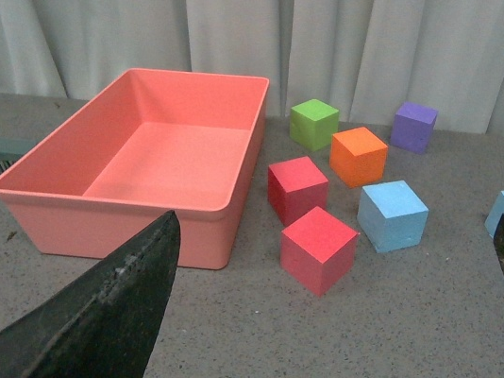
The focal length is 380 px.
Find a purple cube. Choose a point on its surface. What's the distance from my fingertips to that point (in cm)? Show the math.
Where the fingertips would meet: pixel (337, 225), depth ≈ 10.2 cm
Purple cube: pixel (414, 118), depth ≈ 62.8 cm
Forward = object depth - fingertip depth = 62.8 - 10.2 = 52.6 cm
Right of the fingertips ≈ 18.2 cm
Down from the fingertips ≈ -8.2 cm
Distance = sqrt(forward^2 + right^2 + down^2) = sqrt(52.6^2 + 18.2^2 + (-8.2)^2) = 56.3 cm
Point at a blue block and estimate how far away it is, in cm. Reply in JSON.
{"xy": [391, 216], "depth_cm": 42.8}
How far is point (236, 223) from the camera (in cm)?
45.3
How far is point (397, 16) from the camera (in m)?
0.612
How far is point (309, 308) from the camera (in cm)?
39.1
